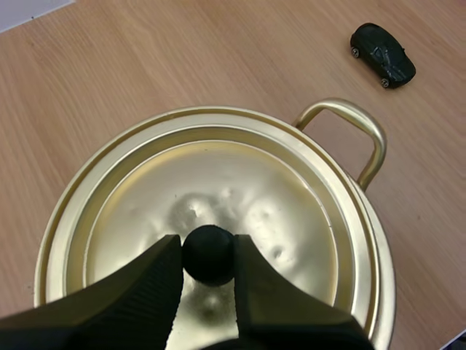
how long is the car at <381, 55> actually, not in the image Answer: Best guess, 6.7 cm.
